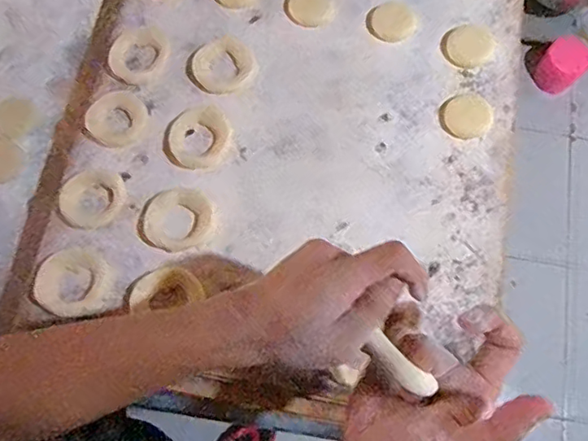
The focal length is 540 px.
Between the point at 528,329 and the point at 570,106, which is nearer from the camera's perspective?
the point at 528,329

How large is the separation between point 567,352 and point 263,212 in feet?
4.221

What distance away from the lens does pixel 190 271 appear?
0.497 metres

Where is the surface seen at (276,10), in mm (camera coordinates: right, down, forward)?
(-18, -227, 585)

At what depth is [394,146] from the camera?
0.539 m

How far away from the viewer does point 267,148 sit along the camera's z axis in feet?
1.747

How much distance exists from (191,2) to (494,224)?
1.284ft

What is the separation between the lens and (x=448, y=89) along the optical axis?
1.817ft

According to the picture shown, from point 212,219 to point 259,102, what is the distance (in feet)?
0.434

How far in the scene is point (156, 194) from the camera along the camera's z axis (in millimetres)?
516

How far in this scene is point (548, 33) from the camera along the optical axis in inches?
67.27

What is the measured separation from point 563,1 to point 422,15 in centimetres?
133.3

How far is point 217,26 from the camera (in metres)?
0.573

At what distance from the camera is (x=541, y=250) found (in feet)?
5.191

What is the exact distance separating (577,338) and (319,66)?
128.6 centimetres

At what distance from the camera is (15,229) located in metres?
0.562

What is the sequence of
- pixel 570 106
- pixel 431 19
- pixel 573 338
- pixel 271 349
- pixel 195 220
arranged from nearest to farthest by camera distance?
1. pixel 271 349
2. pixel 195 220
3. pixel 431 19
4. pixel 573 338
5. pixel 570 106

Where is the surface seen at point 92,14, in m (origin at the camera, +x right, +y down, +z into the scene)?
(-0.237, -0.243, 0.639)

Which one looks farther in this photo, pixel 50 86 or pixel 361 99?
pixel 50 86

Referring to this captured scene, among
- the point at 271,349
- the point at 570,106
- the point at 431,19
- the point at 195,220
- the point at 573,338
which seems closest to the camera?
the point at 271,349

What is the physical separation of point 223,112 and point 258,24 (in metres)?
0.113

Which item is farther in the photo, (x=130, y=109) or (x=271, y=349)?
(x=130, y=109)

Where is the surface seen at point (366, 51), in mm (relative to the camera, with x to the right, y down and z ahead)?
(77, -179, 571)
